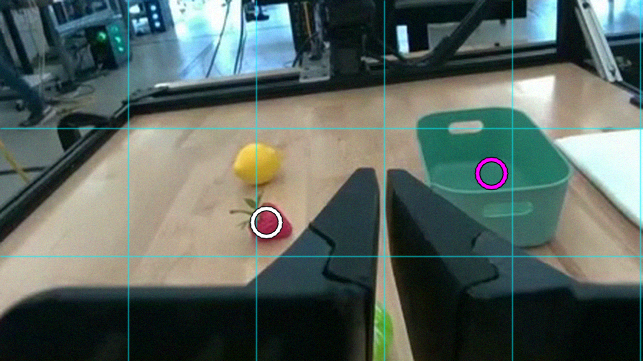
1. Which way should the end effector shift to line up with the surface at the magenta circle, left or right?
Right
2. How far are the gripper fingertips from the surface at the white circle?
298 mm
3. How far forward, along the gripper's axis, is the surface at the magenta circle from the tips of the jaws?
300 mm
